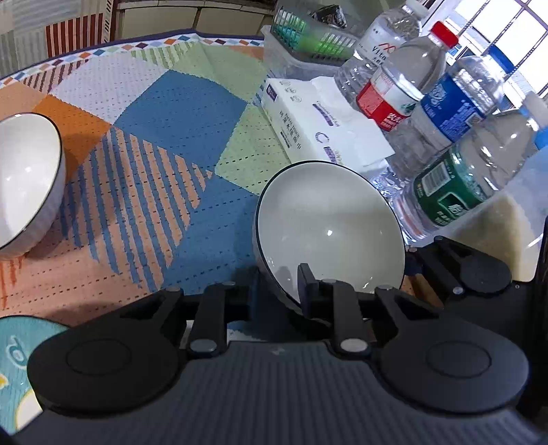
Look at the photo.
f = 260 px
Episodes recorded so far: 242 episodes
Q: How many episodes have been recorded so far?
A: 242 episodes
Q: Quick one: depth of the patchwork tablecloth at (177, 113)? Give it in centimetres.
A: In this image, the depth of the patchwork tablecloth at (177, 113) is roughly 24.5 cm.
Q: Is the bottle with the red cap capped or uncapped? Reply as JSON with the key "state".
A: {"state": "capped"}
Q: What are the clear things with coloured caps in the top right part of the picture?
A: Plastic bottles
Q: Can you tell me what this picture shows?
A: A black gripper is at a white cup on a colourful patchwork tablecloth, with another white cup to the left and several plastic bottles at the upper right.
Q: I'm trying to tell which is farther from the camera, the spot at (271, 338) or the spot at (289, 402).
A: Of the spot at (271, 338) and the spot at (289, 402), the camera is farther from the spot at (271, 338).
